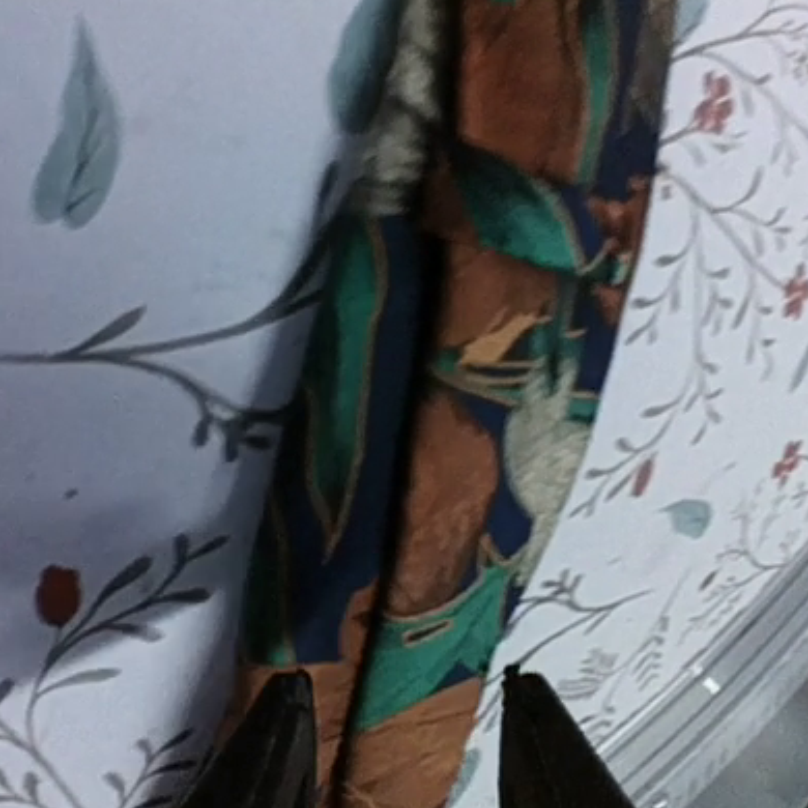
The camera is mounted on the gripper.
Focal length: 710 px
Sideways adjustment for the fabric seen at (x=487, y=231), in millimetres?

Best guess: 11 mm to the right.

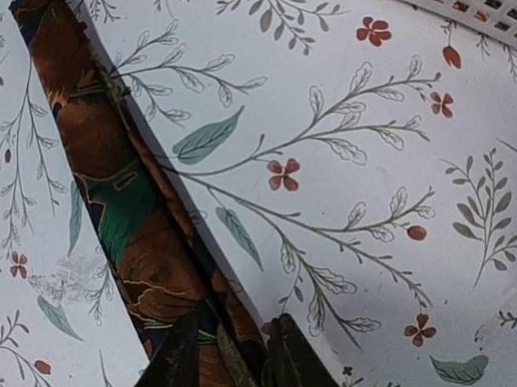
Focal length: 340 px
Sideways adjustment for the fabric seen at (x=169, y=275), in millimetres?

Best guess: 23 mm to the left.

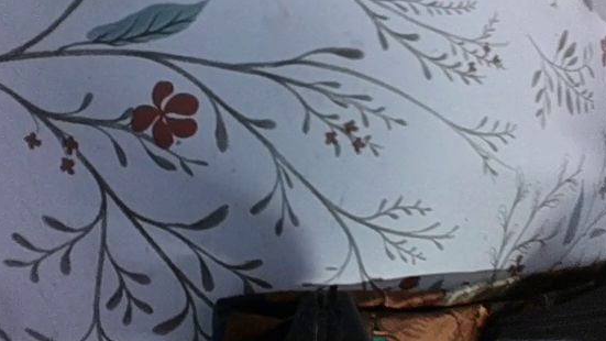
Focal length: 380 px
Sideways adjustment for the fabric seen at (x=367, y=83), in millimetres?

Best guess: 11 mm to the right.

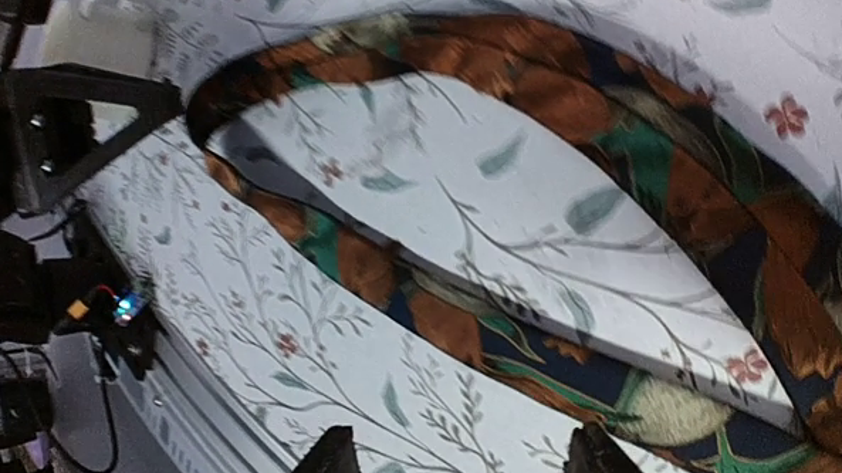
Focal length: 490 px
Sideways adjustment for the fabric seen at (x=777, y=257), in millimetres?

Best guess: 114 mm to the right.

